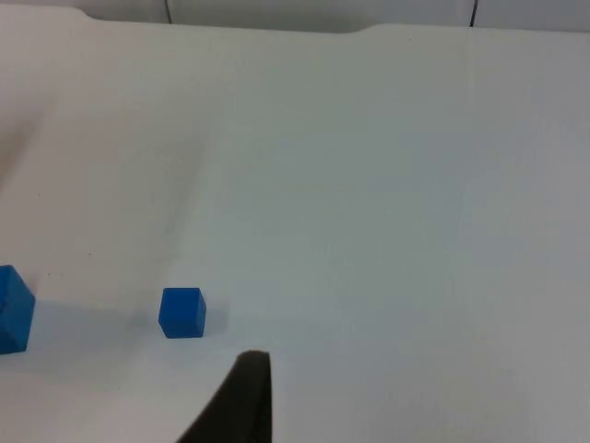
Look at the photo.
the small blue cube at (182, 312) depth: 387 millimeters.
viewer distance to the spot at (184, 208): 481 millimeters.
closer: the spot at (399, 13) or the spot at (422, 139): The spot at (422, 139).
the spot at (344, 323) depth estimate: 404 millimeters.
